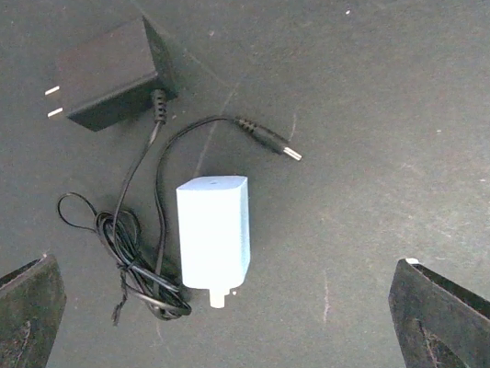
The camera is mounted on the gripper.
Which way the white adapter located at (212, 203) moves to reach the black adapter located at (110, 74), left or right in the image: left.
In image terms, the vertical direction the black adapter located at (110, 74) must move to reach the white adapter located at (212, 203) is down.
